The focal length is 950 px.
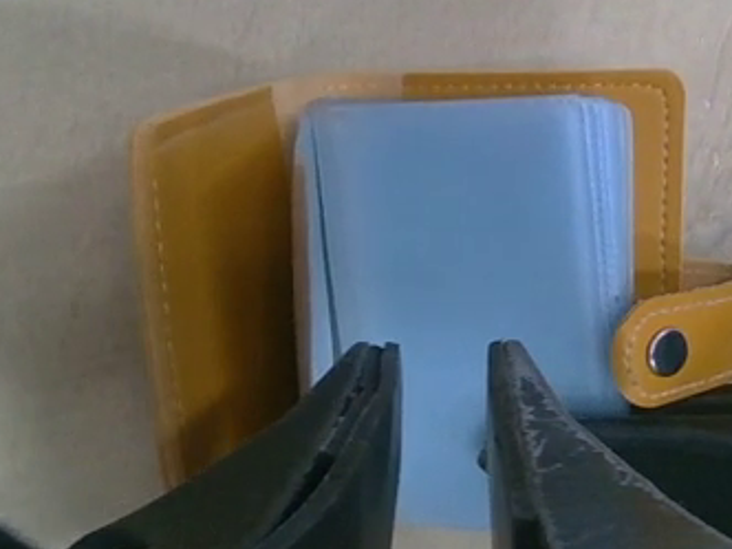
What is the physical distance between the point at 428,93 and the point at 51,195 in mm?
82

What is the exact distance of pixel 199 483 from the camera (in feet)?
0.303

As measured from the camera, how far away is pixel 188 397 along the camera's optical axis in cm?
18.7

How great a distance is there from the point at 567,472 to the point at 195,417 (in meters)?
0.111

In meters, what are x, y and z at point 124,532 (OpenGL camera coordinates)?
(-0.018, -0.020, -0.078)

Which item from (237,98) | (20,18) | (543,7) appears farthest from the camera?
(543,7)

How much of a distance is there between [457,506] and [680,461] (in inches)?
1.79

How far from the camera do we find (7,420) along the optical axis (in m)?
0.184

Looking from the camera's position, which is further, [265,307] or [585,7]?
[585,7]

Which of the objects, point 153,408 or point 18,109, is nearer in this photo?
point 18,109

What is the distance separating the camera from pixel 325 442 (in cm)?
10.1

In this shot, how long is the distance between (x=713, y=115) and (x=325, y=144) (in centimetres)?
15.2

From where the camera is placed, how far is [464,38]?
0.724 feet

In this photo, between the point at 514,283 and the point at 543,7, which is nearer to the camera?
the point at 514,283

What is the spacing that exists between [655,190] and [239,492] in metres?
0.128

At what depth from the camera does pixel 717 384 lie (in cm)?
18.9

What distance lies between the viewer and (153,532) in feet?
0.257

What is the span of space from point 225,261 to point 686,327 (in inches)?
3.57

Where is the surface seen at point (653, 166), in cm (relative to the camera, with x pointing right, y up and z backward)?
(5.9, 2.2, -18.8)

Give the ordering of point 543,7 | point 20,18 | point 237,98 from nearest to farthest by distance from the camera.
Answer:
point 20,18
point 237,98
point 543,7

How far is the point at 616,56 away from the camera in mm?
249

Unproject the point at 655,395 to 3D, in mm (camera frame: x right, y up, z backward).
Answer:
(56, -23, -180)

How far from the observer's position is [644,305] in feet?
0.579
